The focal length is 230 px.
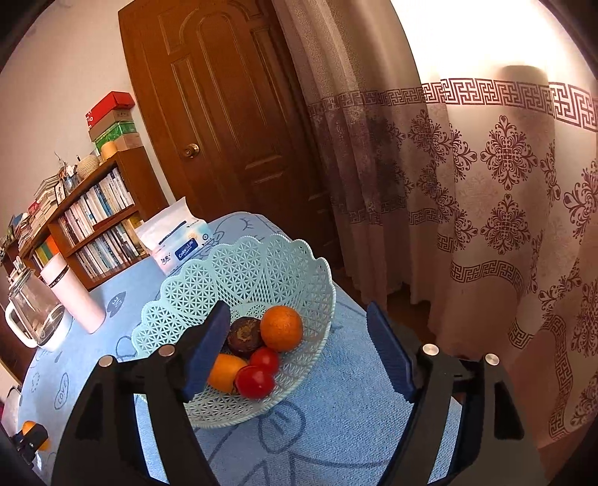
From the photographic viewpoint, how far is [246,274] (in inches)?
10.82

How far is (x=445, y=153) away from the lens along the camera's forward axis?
16.54 inches

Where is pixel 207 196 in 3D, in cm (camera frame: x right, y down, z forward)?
(-45.9, -25.2, 110.6)

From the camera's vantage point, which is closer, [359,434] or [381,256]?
[359,434]

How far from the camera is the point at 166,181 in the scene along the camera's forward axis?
1.039 metres

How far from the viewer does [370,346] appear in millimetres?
176

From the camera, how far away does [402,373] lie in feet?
0.214

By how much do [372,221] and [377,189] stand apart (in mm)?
119

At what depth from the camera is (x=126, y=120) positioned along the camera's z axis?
78.2cm

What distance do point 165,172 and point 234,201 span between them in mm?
415

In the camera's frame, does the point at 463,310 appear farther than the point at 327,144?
No

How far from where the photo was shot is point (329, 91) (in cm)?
59.7

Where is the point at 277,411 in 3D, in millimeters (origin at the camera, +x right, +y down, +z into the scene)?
(-15, 130, 145)

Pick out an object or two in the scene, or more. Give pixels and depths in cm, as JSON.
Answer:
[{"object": "curtain", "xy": [485, 187], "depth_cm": 31.9}, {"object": "dark fruit", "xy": [244, 335], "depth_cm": 19.2}, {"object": "basket", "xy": [261, 269], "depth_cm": 26.9}]

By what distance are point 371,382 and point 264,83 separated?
115.0cm

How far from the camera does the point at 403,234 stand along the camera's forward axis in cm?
80.1

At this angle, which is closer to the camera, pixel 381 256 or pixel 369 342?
pixel 369 342

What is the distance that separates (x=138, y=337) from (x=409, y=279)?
98.1cm
